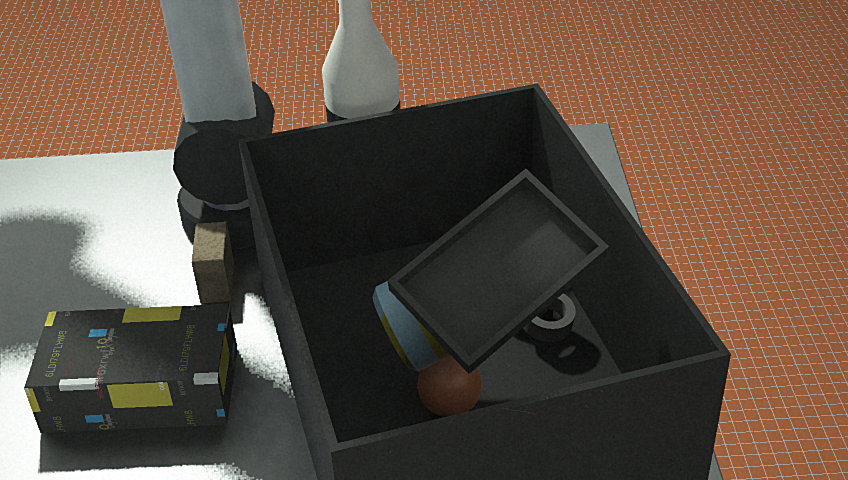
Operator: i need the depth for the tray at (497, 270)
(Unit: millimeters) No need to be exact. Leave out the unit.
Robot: 952
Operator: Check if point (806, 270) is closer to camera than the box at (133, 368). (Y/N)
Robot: N
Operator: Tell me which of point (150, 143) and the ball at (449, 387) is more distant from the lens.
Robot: point (150, 143)
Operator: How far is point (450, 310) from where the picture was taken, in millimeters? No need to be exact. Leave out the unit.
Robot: 938
